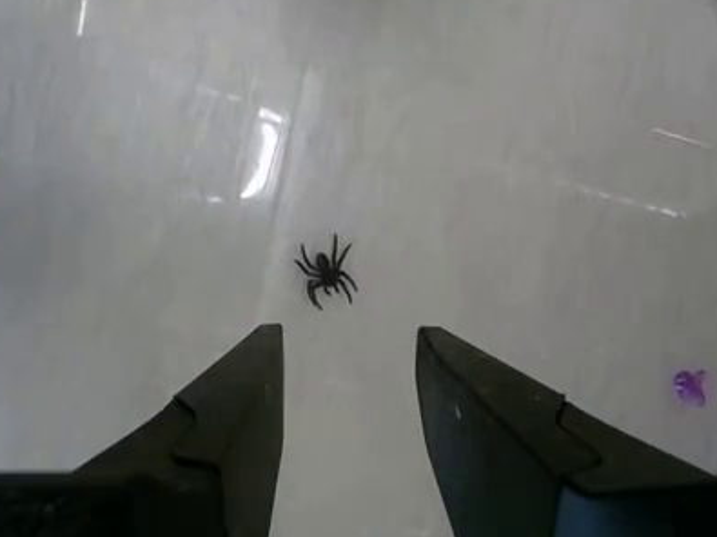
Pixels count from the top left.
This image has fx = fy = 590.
(1) Approach-axis distance from fingertips to the spider near x=327, y=271, please. Answer in centimeters.
Solution: 15.7cm.
